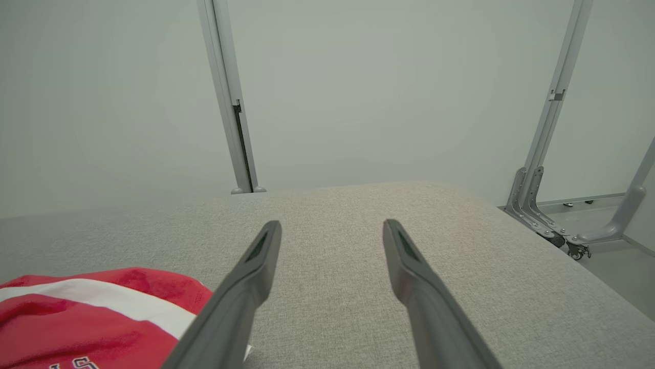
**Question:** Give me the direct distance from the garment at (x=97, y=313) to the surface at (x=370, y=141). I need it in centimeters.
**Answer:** 75.0 centimeters

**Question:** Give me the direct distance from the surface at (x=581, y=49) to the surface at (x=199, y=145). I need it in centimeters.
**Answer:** 121.2 centimeters

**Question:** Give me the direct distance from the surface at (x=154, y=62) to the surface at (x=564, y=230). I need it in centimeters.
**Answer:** 136.2 centimeters

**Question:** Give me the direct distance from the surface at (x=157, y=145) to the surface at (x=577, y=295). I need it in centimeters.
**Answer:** 93.5 centimeters

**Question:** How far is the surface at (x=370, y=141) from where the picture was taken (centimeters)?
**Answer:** 80.5 centimeters

